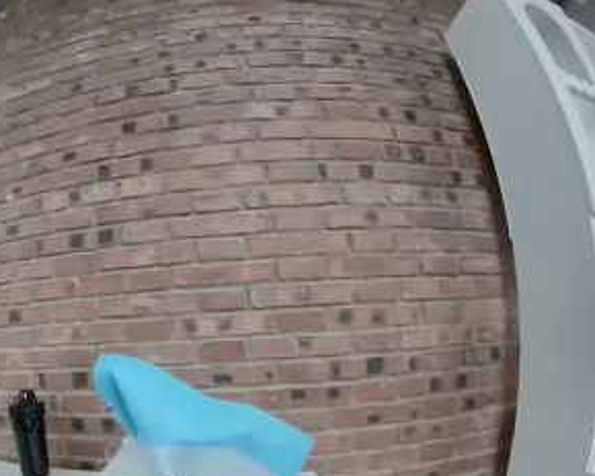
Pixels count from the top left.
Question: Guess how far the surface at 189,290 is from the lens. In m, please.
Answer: It's roughly 0.651 m from the lens.

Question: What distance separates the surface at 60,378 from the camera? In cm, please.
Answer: 51.9 cm, roughly.

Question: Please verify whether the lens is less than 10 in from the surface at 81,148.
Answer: Nope.

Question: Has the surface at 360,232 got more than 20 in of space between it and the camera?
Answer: Yep.

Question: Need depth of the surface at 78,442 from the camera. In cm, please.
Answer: Roughly 48.6 cm from the viewpoint.

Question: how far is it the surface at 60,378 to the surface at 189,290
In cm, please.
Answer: They're about 39.0 cm apart.

